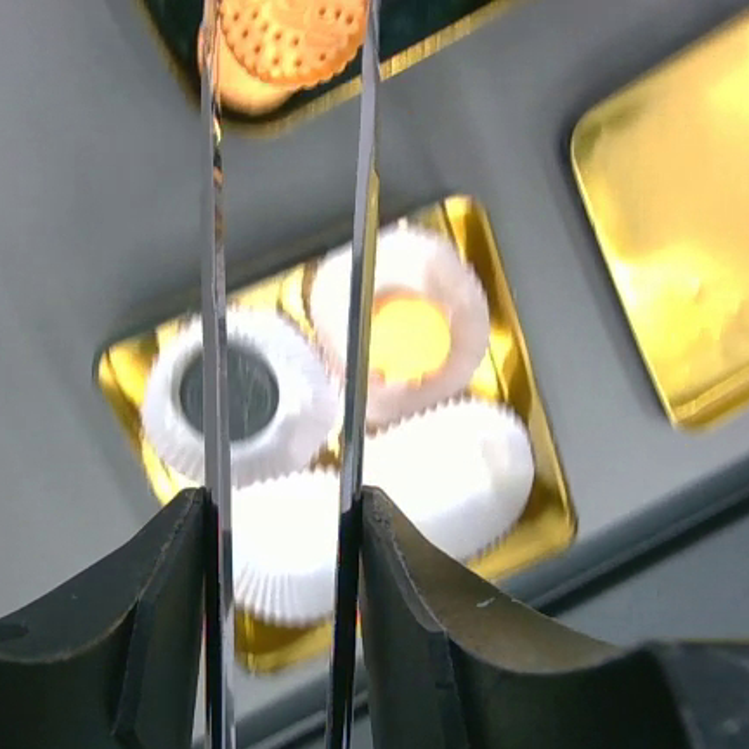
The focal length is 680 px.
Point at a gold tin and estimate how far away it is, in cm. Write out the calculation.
Pixel: (697, 163)
Endpoints: (697, 44), (697, 425)
Span in the image = 425 - 44 = 381 px
Actual span ~ 18.8 cm
Distance from the camera = focal length * actual span / span in the image = 680 * 18.8 / 381 = 33.6 cm
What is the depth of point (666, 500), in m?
0.39
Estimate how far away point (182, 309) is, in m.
0.31
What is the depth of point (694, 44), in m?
0.31
